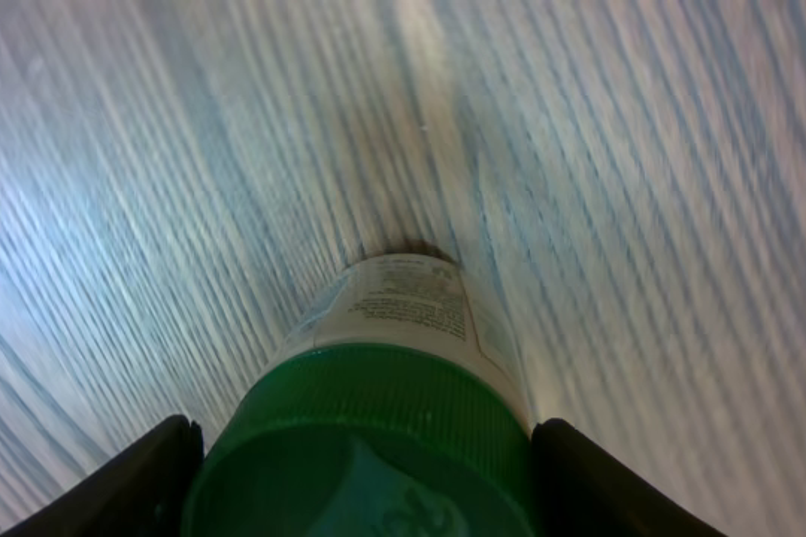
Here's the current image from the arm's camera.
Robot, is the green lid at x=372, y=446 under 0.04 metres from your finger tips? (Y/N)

Y

